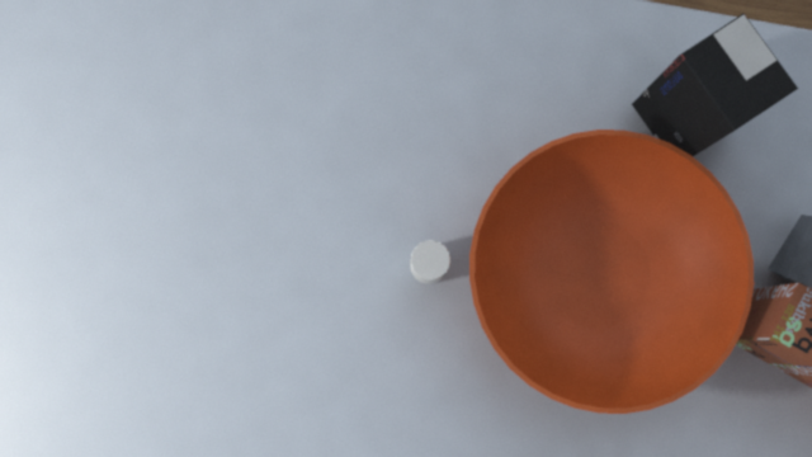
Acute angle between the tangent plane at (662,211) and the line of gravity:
50 degrees
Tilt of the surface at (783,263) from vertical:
0 degrees
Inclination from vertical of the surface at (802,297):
90 degrees
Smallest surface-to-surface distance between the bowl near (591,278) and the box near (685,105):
0.4 centimeters
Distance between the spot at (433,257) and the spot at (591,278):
10.3 centimeters
